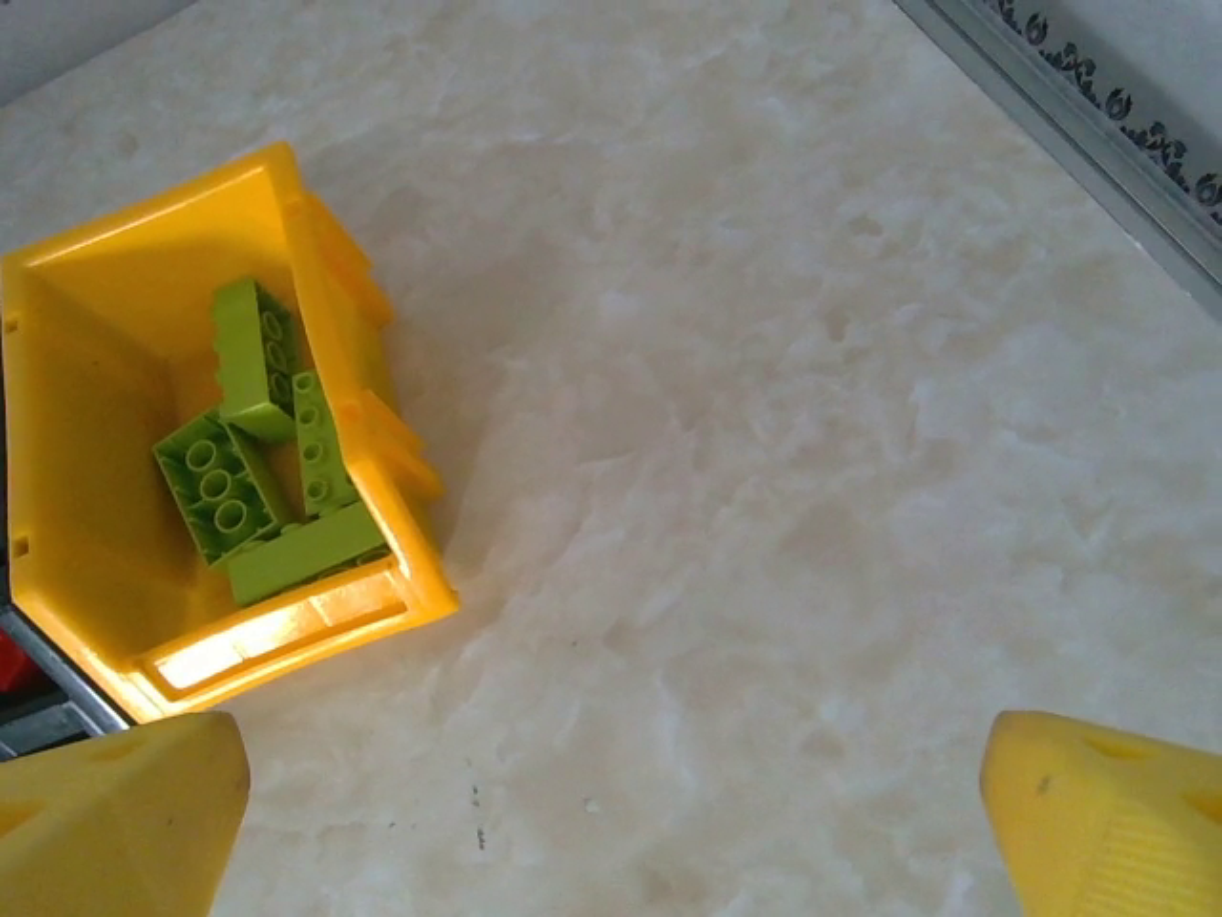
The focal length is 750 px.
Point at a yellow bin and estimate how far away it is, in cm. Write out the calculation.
Location: (77, 383)
Opposite edges: (111, 217), (286, 672)
Size in the image = sqrt((286 - 111)^2 + (672 - 217)^2) = 487 px
True size ≈ 18.2 cm
Depth = focal length * true size / size in the image = 750 * 18.2 / 487 = 28.0 cm
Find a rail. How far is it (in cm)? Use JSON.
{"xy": [1089, 134], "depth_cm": 34.6}
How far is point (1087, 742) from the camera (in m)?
0.079
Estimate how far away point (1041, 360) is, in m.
0.281
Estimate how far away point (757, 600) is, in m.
0.270
